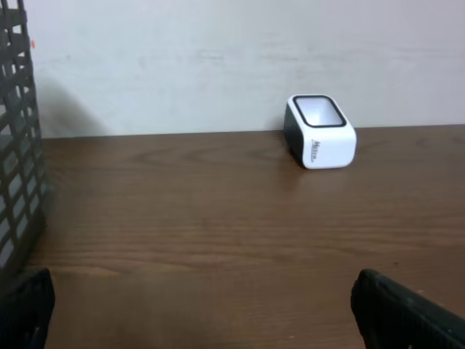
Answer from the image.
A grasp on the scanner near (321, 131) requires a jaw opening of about 11.8cm.
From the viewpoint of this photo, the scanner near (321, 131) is 46.4cm away.
